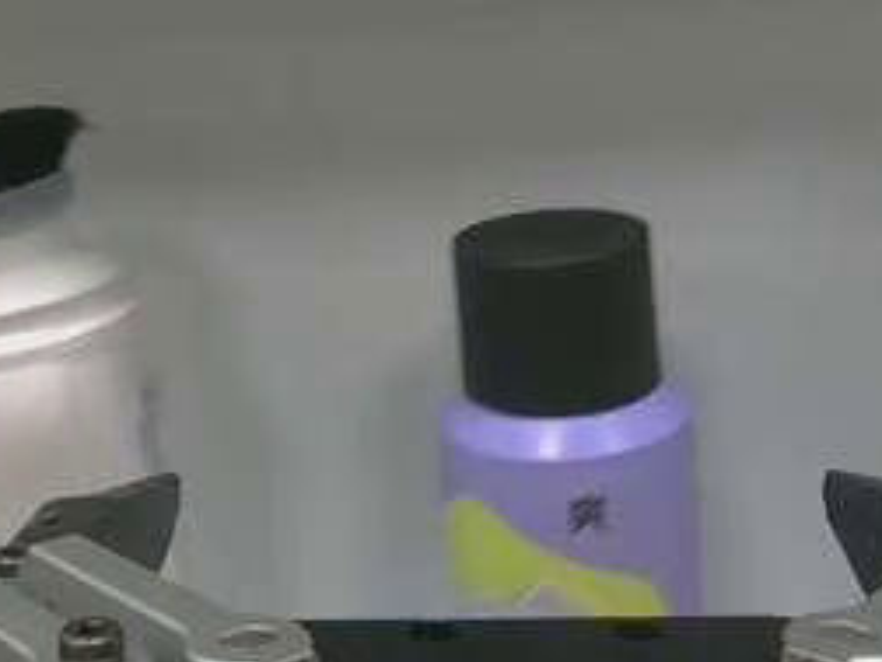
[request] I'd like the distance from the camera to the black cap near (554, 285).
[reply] approx. 21.4 centimetres
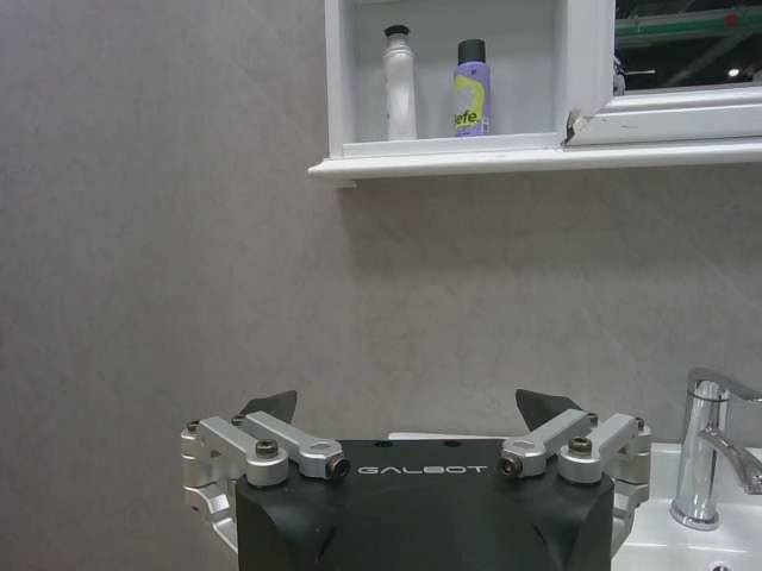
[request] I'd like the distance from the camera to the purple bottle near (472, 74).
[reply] approx. 53.3 centimetres
